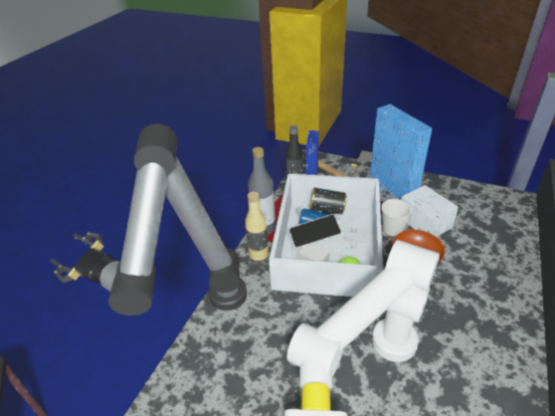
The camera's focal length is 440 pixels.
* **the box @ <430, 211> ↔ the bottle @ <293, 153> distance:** 0.50 m.
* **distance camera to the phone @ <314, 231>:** 1.29 m.
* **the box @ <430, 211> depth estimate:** 1.36 m.
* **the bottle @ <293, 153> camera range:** 1.54 m.
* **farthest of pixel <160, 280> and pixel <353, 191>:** Pixel <160, 280>.
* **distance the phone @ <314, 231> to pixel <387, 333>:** 0.36 m.
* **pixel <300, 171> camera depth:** 1.60 m.
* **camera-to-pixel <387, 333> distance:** 1.06 m.
